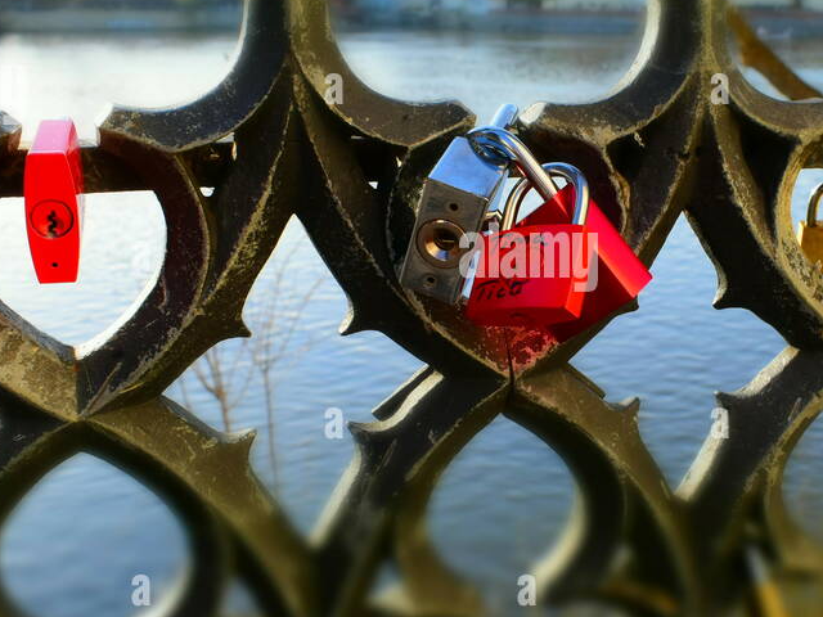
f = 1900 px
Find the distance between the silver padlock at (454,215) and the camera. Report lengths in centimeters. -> About 57.8 cm from the camera.
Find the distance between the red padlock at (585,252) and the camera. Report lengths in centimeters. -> Approximately 57.8 cm.
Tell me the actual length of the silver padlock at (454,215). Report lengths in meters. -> It comes to about 0.062 m.
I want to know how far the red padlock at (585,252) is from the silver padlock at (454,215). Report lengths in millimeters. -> About 42 mm apart.
